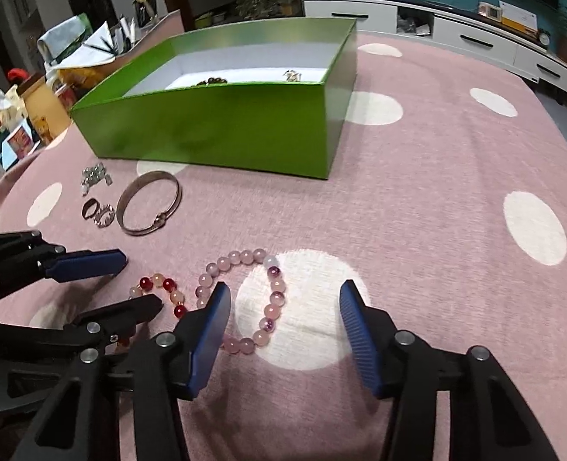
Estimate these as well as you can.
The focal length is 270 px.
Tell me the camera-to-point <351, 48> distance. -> 21.1 cm
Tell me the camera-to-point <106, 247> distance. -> 18.2 cm
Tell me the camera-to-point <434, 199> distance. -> 16.7 cm
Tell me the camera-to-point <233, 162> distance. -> 20.2 cm
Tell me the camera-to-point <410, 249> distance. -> 14.9 cm
